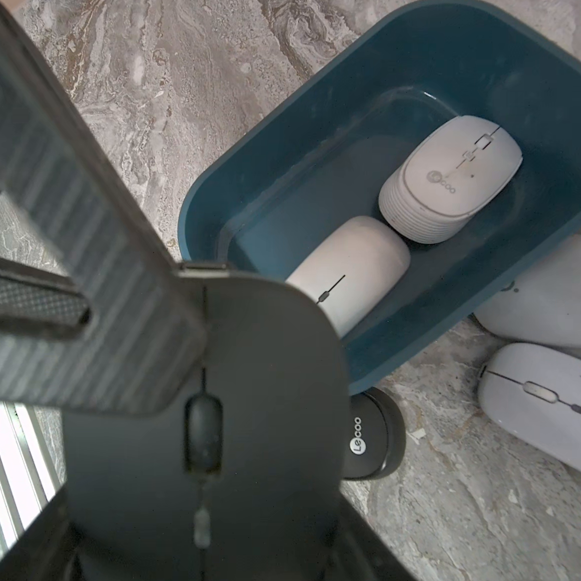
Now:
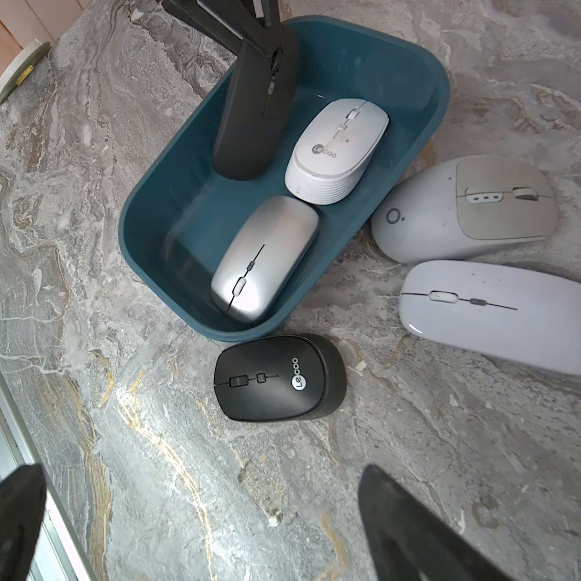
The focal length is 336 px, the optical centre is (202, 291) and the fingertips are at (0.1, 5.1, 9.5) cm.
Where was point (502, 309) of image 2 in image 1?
out of view
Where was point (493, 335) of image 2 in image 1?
out of view
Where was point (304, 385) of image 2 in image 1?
[363, 449]
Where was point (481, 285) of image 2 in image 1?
out of view
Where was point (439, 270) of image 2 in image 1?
[540, 359]
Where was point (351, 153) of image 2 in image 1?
[472, 193]
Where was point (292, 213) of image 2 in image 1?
[384, 246]
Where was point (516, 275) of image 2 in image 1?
out of view
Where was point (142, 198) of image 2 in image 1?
[212, 182]
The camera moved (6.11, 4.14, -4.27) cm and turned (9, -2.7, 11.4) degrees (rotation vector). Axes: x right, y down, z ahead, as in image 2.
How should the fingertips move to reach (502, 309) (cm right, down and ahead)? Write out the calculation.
In image 1: out of view, so can't triangulate
Estimated depth ≈ 21.3 cm
Right of the camera = (x - centre x) · depth / focal length = (502 - 202) · 21.3 / 336 = 19.0 cm
Down from the camera = (y - centre y) · depth / focal length = (309 - 291) · 21.3 / 336 = 1.1 cm
Offset = (right, down, depth) - fingertips = (19.0, 1.1, 21.3) - (0.1, 5.1, 9.5) = (18.9, -4.0, 11.8) cm
Would the fingertips close on that exact spot? no
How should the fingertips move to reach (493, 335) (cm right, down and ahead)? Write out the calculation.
In image 1: out of view, so can't triangulate
Estimated depth ≈ 21.2 cm
Right of the camera ≈ 18.5 cm
Down from the camera ≈ 2.7 cm
Offset = (right, down, depth) - fingertips = (18.5, 2.7, 21.2) - (0.1, 5.1, 9.5) = (18.4, -2.4, 11.7) cm
Would the fingertips close on that exact spot? no
